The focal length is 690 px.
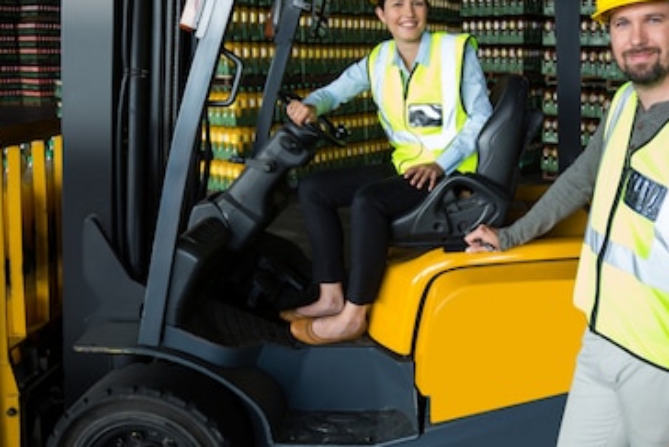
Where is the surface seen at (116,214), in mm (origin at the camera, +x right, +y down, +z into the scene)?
(-927, -45, 3097)

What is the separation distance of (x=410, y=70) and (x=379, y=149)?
8329 millimetres

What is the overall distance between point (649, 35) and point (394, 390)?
1.79 m

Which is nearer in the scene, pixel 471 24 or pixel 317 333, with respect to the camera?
pixel 317 333

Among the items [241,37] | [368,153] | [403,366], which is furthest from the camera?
[368,153]

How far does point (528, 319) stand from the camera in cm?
255

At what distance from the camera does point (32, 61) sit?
2188cm

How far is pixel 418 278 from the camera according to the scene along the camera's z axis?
8.90 ft

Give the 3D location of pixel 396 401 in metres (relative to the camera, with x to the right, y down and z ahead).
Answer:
(0.26, 0.74, 2.93)

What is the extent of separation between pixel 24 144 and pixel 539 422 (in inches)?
102

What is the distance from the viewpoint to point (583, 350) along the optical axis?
82.6 inches

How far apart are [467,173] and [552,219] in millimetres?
485

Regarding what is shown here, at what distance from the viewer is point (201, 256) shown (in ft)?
9.02

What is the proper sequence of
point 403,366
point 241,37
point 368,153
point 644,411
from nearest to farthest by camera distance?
point 644,411 < point 403,366 < point 241,37 < point 368,153

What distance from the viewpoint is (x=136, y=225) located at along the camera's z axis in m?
3.12

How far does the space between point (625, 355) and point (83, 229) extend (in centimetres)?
213

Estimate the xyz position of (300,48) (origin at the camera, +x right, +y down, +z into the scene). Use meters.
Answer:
(-0.48, -2.50, 9.79)

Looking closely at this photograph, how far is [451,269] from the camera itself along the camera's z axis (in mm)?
2669

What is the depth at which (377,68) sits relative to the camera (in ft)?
10.6

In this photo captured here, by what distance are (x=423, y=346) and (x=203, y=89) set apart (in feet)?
4.22

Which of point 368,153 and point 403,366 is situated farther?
point 368,153

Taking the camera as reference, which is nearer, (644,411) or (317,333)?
(644,411)

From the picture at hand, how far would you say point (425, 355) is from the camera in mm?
2686
